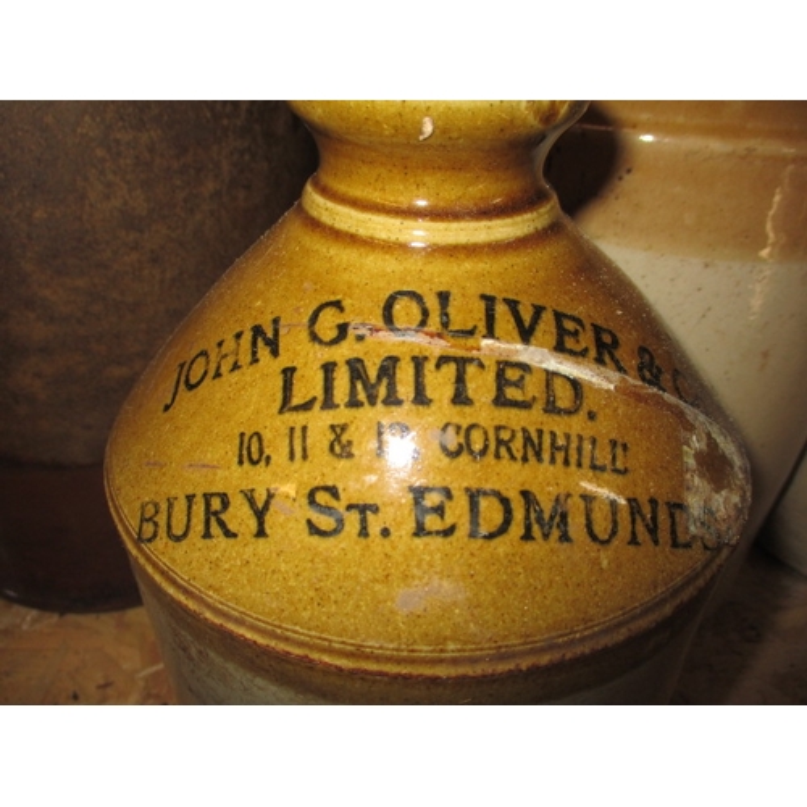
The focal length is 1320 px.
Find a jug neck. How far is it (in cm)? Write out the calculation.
Pixel: (434, 167)
Edge pixels: (318, 170), (541, 163)
Size in pixels = sqrt((541 - 318)**2 + (170 - 163)**2) = 223 px
Real size ~ 6.9 cm
Distance from the camera = focal length * real size / size in pixels = 1320 * 6.9 / 223 = 40.8 cm
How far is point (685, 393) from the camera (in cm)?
43.2
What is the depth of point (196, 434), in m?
0.41
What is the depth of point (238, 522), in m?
0.40
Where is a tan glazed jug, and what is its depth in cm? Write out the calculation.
Pixel: (426, 441)
Edge pixels: (393, 702), (470, 102)
Size in pixels = sqrt((470 - 393)**2 + (702 - 102)**2) = 605 px
Real size ~ 18.4 cm
Distance from the camera = focal length * real size / size in pixels = 1320 * 18.4 / 605 = 40.1 cm
